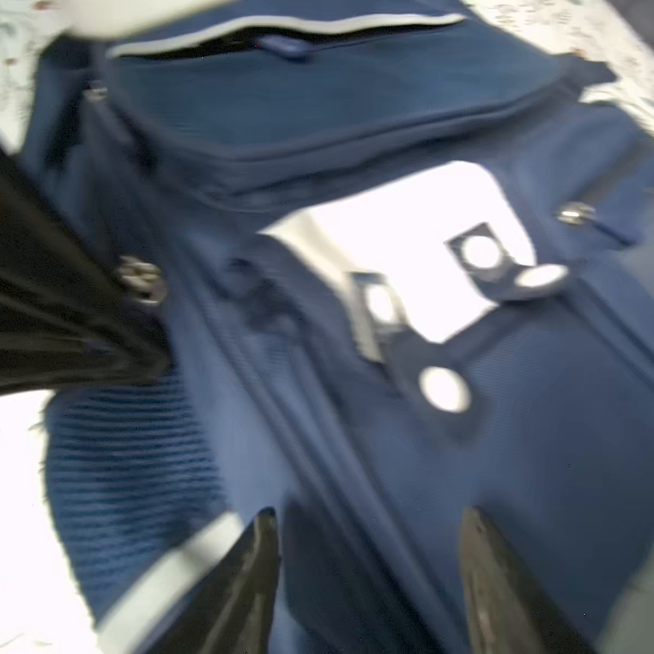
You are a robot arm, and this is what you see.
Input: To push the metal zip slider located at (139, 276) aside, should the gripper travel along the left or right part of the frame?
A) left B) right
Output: A
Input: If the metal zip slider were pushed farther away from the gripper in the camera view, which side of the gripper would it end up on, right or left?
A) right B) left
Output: B
